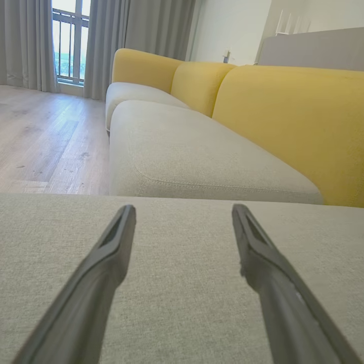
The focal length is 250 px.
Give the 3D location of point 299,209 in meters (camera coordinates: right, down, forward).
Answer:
(0.207, 0.049, 0.434)

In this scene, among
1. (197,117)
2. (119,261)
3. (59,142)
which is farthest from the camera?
(59,142)

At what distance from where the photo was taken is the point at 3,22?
278.4 cm

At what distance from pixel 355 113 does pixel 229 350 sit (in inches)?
29.78

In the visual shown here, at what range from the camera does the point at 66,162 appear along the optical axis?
1.33 metres

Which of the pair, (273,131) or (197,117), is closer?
(273,131)

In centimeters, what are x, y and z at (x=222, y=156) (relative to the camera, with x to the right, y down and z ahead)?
(11.2, -7.1, 68.5)

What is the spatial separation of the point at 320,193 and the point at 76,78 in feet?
11.53

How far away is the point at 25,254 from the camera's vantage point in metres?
0.21

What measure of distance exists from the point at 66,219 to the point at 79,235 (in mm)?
38

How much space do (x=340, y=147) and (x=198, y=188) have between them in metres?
0.47

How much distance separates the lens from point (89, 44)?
3090mm

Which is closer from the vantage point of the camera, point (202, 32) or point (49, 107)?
point (49, 107)

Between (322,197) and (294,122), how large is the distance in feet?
1.05

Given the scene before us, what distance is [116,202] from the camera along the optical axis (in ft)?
1.11

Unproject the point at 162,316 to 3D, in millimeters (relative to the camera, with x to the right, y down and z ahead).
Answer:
(-14, 99, 178)

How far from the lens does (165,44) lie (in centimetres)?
331.9

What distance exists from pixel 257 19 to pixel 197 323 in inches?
83.19

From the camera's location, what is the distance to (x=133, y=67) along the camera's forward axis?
2553 mm

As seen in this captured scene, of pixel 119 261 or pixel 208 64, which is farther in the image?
pixel 208 64

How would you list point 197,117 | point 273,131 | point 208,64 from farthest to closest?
point 208,64, point 197,117, point 273,131

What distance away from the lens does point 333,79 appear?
0.80m

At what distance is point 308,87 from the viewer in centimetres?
88.1
